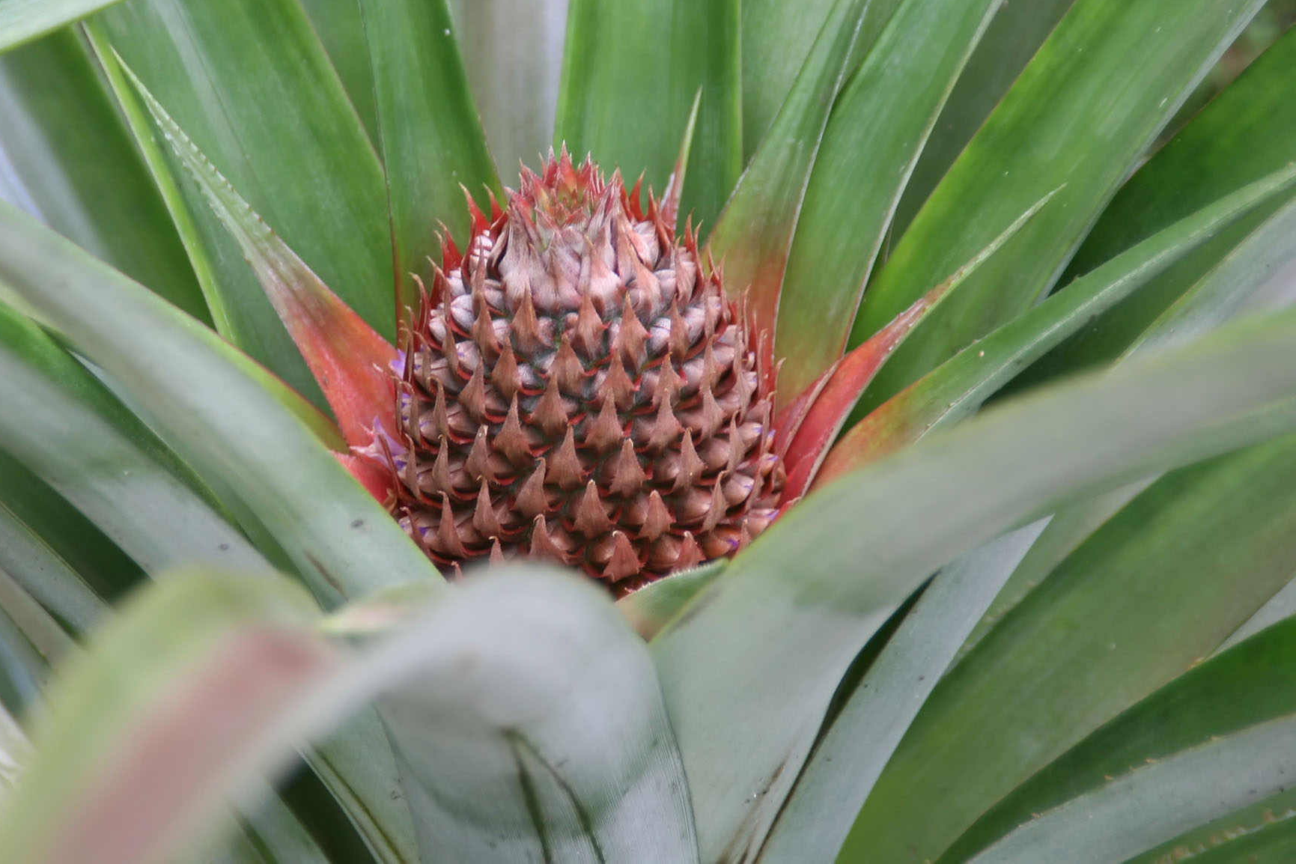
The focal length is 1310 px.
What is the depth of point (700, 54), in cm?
31.8
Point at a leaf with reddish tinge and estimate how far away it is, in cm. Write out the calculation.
Location: (296, 296)
Opposite edges: (119, 57), (385, 422)
Size in the image = sqrt((385 - 119)**2 + (422 - 57)**2) = 452 px
Actual size ~ 10.0 cm
Depth = focal length * actual size / size in the image = 1310 * 10.0 / 452 = 29.0 cm
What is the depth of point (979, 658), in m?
0.294
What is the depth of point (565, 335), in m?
0.266
